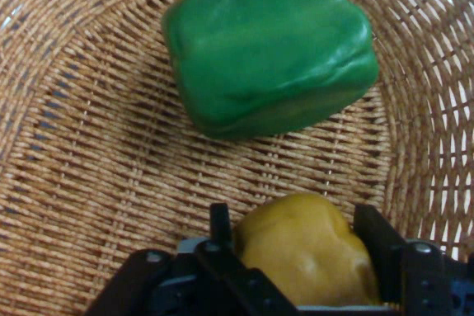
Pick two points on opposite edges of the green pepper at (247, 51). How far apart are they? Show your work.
True span ≈ 7.5 cm
Endpoints: (175, 75), (362, 13)
Span in the image = √((362 - 175)² + (75 - 13)²) = 197 px
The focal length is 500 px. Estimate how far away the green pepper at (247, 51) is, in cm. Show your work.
Distance from the camera = focal length × true span / span in the image = 500 × 7.5 / 197 = 19.0 cm
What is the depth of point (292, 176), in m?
0.239
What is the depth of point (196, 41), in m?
0.190
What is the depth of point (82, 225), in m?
0.235
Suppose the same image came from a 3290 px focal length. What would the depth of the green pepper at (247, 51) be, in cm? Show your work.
Distance from the camera = focal length × true span / span in the image = 3290 × 7.5 / 197 = 125.3 cm
